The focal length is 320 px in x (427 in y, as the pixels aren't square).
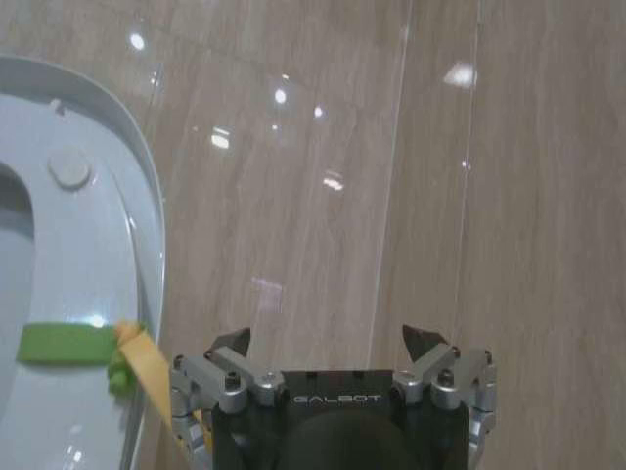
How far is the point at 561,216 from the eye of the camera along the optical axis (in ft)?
0.954

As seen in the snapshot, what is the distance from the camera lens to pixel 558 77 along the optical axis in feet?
1.061

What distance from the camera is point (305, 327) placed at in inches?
23.51

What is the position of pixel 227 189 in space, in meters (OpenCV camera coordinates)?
(-0.174, -0.070, 0.613)

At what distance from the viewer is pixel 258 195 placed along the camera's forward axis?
0.624 metres

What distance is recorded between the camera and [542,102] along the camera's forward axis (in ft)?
1.107

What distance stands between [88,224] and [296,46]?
565 mm

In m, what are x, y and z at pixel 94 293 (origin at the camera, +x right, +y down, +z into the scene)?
(-0.172, 0.033, 0.241)

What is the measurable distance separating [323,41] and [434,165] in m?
0.364

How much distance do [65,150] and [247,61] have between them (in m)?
0.467

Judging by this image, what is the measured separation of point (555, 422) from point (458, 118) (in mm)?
344

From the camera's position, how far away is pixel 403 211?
61.1cm

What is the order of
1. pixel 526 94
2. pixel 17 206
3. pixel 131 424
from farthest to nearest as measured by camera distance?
pixel 526 94 > pixel 17 206 > pixel 131 424

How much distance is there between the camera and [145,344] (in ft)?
0.692

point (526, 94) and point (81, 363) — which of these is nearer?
point (81, 363)

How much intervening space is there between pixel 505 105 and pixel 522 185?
96 mm

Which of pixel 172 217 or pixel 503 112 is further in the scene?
pixel 172 217

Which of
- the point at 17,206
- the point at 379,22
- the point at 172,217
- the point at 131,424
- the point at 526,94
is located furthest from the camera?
the point at 379,22

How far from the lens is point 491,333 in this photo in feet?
1.130

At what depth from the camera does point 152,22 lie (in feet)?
2.141

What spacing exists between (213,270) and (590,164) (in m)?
0.535

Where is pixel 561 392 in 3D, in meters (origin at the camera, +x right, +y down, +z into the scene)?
(0.204, 0.097, 0.260)
